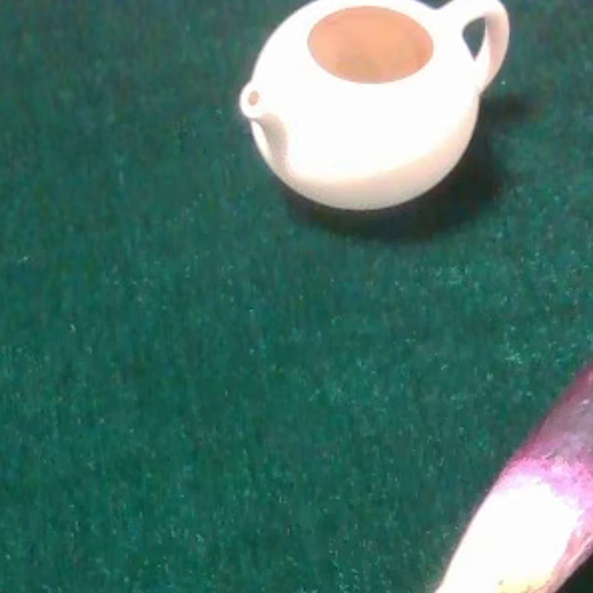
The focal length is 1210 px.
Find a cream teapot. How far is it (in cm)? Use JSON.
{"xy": [362, 92], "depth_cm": 45.2}
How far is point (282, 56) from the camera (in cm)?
46.3
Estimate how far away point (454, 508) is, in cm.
42.1
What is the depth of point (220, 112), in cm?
53.2
